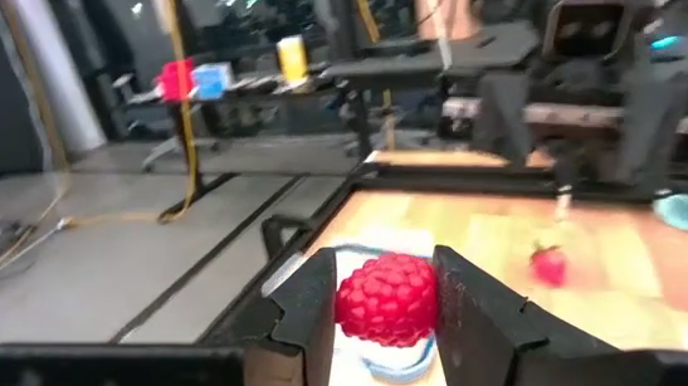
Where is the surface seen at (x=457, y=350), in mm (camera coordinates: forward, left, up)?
(81, -23, -31)

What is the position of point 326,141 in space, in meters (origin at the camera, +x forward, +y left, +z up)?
(3.765, 0.162, 0.474)

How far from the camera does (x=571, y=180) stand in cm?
55.5

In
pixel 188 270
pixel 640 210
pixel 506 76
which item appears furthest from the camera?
pixel 188 270

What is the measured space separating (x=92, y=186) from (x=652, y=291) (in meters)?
4.064

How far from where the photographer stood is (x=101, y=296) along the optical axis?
6.736 ft

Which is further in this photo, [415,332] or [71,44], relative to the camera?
[71,44]

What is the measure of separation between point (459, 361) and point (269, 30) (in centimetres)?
387.0

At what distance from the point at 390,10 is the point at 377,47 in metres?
2.153

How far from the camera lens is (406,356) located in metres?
0.344

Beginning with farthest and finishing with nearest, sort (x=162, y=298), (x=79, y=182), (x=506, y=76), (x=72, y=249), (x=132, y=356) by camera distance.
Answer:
(x=79, y=182)
(x=72, y=249)
(x=162, y=298)
(x=506, y=76)
(x=132, y=356)

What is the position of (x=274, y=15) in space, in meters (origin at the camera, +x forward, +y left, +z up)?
(3.540, 0.601, 1.540)

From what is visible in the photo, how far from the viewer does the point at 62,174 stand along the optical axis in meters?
4.035

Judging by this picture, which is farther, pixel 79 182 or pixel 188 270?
pixel 79 182

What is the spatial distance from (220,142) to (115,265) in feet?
6.666

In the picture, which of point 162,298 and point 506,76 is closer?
point 506,76

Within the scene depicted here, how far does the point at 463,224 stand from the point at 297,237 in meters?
0.219

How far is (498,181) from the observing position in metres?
0.602

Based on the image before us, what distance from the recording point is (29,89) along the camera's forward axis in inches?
146.10

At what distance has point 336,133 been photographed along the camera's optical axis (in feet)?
12.150

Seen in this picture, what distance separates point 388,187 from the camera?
2.162 feet

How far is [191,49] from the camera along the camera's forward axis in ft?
12.578

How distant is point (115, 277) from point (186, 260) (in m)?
0.388
